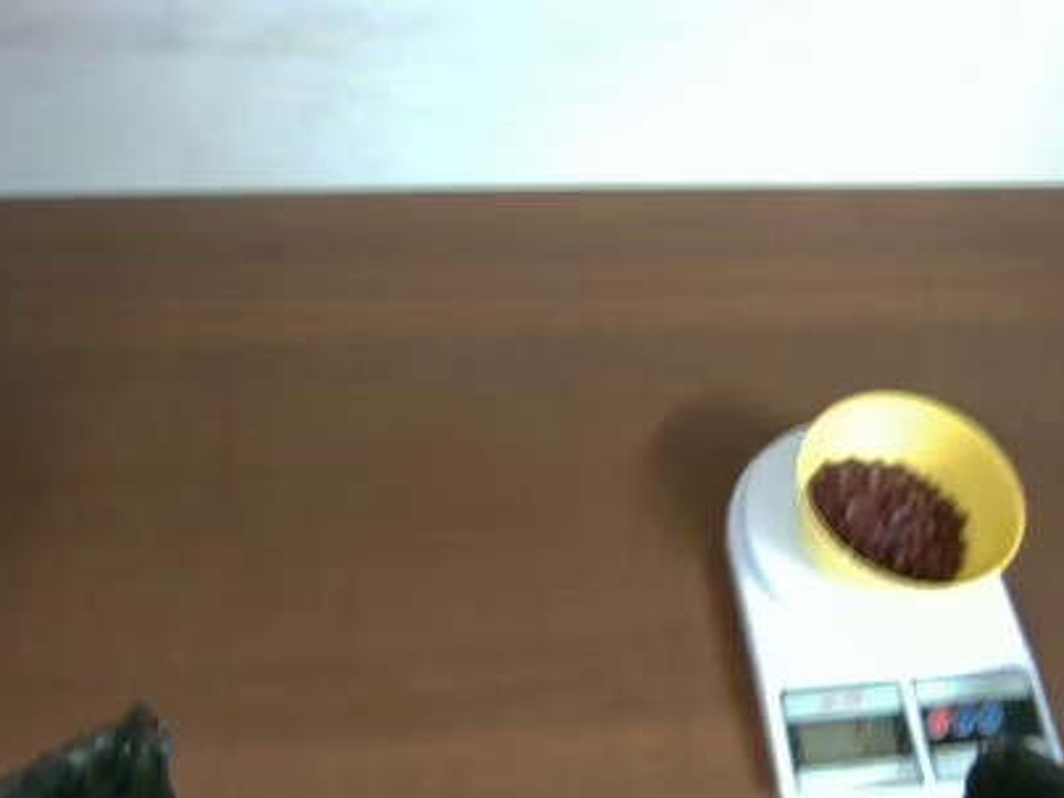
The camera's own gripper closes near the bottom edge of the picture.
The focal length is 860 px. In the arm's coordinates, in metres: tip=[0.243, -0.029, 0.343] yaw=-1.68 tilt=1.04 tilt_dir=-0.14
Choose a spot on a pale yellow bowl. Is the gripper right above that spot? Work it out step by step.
Pale yellow bowl: pixel (880, 425)
Spot straight below the gripper: below the image
Offset right in the image ≈ 0.190 m
Offset up in the image ≈ 0.270 m
Image right, in the arm's axes = (cos(yaw), sin(yaw)) = (cos(-1.68), sin(-1.68)) = (-0.109, -0.994)
Image up, in the arm's axes = (-sin(yaw), cos(yaw)) = (0.994, -0.109)
Move = offset right · image right + offset up · image up = 0.190 · (-0.109, -0.994) + 0.270 · (0.994, -0.109) = (0.248, -0.218) m
Target = tip + move = (0.243, -0.029) + (0.248, -0.218) = (0.491, -0.247) m
Length of the move = √(0.248² + (-0.218)²) = 0.330 m
Lined up (within 0.02 m)? 0.330 ≥ 0.02, so no
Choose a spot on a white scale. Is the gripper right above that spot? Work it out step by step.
White scale: pixel (899, 680)
Spot straight below the gripper: below the image
Offset right in the image ≈ 0.191 m
Offset up in the image ≈ 0.136 m
Image right, in the arm's axes = (cos(yaw), sin(yaw)) = (cos(-1.68), sin(-1.68)) = (-0.109, -0.994)
Image up, in the arm's axes = (-sin(yaw), cos(yaw)) = (0.994, -0.109)
Move = offset right · image right + offset up · image up = 0.191 · (-0.109, -0.994) + 0.136 · (0.994, -0.109) = (0.114, -0.205) m
Target = tip + move = (0.243, -0.029) + (0.114, -0.205) = (0.357, -0.234) m
Length of the move = √(0.114² + (-0.205)²) = 0.235 m
Lined up (within 0.02 m)? 0.235 ≥ 0.02, so no
